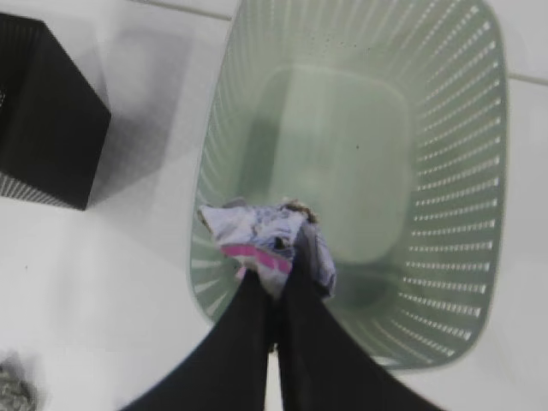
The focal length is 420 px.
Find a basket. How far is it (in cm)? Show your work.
Pixel: (479, 215)
Endpoints: (197, 178), (505, 188)
Apparent size = √((505 − 197)² + (188 − 178)²) = 308 px
True size ≈ 15.7 cm
Depth = focal length × true size / apparent size = 420 × 15.7 / 308 = 21.4 cm
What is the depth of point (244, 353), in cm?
7.6
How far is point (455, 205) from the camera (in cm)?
25.6
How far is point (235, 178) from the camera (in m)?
0.292
